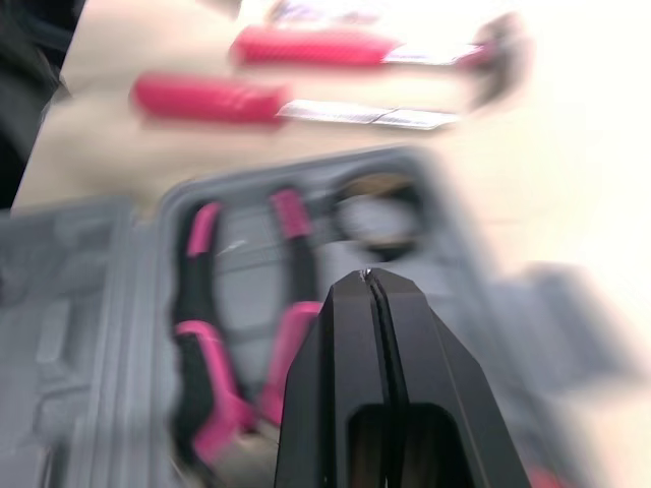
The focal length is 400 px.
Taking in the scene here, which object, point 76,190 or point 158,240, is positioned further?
point 76,190

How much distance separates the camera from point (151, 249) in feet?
0.622

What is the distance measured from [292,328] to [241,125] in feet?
0.531

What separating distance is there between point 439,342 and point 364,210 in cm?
13.4

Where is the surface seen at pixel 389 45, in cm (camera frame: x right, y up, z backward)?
(4.6, 14.9, -29.4)

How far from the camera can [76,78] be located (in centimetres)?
30.4

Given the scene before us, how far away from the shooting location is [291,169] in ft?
0.661

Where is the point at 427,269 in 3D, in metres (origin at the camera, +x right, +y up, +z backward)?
(0.044, -0.011, -0.177)

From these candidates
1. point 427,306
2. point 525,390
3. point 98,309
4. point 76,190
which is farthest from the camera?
point 76,190

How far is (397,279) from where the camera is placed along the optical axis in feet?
0.272

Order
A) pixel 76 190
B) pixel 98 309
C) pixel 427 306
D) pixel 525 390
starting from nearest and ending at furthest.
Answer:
1. pixel 427 306
2. pixel 525 390
3. pixel 98 309
4. pixel 76 190

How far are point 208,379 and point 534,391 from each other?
121 millimetres

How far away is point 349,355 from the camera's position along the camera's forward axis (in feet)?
0.210

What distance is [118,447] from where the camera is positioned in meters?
0.141

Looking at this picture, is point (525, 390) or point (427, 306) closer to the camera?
point (427, 306)

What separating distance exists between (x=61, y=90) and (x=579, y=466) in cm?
38.0

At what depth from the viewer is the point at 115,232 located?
0.197 metres

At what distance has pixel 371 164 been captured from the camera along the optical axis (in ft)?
0.678

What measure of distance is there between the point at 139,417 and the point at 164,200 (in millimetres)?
103

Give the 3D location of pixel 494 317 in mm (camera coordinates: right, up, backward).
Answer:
(69, -30, -162)

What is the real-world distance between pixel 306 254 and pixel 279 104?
12.2 centimetres

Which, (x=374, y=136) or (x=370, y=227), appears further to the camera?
(x=374, y=136)

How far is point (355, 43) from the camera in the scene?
27.9 centimetres
